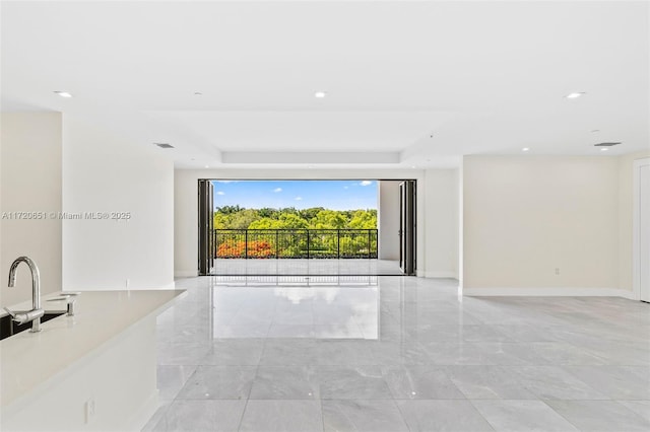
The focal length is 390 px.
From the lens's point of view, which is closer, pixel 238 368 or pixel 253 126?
pixel 238 368

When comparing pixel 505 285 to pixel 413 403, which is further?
pixel 505 285

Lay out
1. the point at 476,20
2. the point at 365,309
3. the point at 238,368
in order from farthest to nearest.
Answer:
the point at 365,309 > the point at 238,368 > the point at 476,20

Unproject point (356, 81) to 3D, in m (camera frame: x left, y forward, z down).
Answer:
(-0.25, 3.10, -1.07)

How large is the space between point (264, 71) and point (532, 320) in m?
4.75

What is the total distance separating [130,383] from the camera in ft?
8.30

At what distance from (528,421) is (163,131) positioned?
499cm

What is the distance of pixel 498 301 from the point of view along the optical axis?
6449 millimetres

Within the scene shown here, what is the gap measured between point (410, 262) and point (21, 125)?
25.3ft

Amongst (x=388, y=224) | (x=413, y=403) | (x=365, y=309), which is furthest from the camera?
(x=388, y=224)

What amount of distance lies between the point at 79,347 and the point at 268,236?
36.6 feet

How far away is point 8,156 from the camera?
13.0ft

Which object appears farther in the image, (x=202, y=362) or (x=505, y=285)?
(x=505, y=285)

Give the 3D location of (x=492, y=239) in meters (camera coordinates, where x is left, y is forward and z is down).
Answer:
(-3.00, 6.99, 0.43)

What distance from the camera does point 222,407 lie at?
9.39 feet

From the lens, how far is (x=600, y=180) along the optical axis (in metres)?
7.02

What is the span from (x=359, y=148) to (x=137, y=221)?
4.01 meters

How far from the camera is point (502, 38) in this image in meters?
2.34

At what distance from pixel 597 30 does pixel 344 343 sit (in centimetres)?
348

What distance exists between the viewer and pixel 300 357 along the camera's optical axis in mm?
3859

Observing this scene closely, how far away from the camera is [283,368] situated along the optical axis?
358cm

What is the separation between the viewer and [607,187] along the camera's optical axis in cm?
702

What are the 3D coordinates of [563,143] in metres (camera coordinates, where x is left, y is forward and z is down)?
(-3.56, 5.82, -1.09)
